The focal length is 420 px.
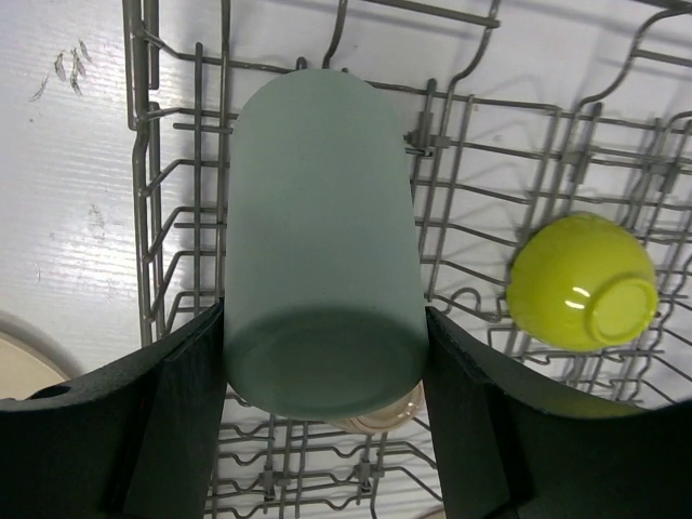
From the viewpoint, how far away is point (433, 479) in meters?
0.41

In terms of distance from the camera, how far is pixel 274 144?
138mm

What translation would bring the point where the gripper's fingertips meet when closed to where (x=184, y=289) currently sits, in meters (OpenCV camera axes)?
(-0.102, 0.000, 0.134)

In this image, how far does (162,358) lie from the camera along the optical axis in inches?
3.73

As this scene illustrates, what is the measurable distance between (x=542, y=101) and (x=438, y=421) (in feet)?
0.86

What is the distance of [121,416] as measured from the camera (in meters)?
0.07

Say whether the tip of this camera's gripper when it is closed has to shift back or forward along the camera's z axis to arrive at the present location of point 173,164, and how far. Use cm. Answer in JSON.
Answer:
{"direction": "forward", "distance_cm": 9.4}

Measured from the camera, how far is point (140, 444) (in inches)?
3.07

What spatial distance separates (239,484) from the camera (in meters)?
0.35

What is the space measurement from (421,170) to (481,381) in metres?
0.23

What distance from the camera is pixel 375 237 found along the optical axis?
0.12 meters

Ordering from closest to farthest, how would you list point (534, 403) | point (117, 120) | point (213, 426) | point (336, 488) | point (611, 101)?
point (534, 403) → point (213, 426) → point (117, 120) → point (611, 101) → point (336, 488)

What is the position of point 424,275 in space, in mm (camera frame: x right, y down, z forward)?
(61, 10, 323)

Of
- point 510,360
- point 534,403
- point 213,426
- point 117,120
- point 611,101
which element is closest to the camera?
point 534,403

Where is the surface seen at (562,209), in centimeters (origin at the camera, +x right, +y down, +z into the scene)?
(17.0, -4.1, 32.7)

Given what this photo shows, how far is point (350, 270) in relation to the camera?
0.372 feet

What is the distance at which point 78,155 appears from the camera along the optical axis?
24.2cm

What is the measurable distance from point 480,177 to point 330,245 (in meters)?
0.22

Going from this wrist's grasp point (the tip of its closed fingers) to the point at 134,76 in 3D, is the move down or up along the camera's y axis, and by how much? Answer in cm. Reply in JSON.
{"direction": "up", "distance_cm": 8.9}

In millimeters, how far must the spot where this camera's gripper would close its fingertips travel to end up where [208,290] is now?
163

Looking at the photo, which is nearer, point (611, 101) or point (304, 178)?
point (304, 178)

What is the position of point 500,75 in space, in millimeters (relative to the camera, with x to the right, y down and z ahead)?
(104, -125, 281)

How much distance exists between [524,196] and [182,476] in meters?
0.30

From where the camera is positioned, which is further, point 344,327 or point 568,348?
point 568,348

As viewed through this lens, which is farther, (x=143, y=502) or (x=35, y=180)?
(x=35, y=180)

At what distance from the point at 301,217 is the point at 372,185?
0.03 metres

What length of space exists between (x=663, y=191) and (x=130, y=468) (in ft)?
1.35
